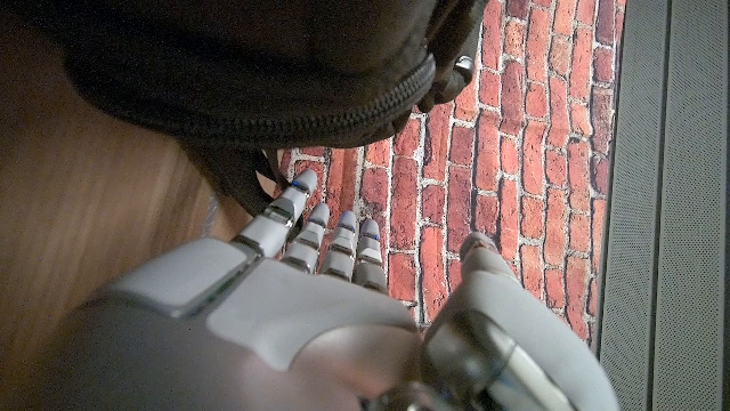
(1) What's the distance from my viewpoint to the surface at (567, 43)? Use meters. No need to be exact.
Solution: Approx. 0.68 meters.
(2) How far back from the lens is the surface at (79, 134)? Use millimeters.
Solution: Approx. 95 millimeters.
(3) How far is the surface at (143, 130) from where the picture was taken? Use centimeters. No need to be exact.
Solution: Approx. 13 centimeters.
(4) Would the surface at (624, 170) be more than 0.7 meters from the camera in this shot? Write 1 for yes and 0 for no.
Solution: 1
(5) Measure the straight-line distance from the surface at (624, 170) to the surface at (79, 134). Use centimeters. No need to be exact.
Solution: Approx. 180 centimeters.
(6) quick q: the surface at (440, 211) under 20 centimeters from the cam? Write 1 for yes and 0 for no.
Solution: 0
